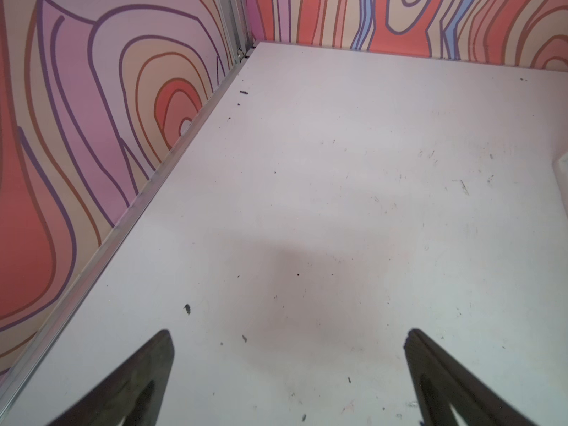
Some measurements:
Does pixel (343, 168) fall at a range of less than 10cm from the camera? no
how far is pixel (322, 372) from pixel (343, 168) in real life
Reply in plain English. The 3D distance between pixel (343, 168) and pixel (322, 372) comes to 17.7cm.
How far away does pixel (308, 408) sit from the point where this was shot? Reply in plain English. Relative to the camera, pixel (308, 408) sits at a depth of 16.2cm.
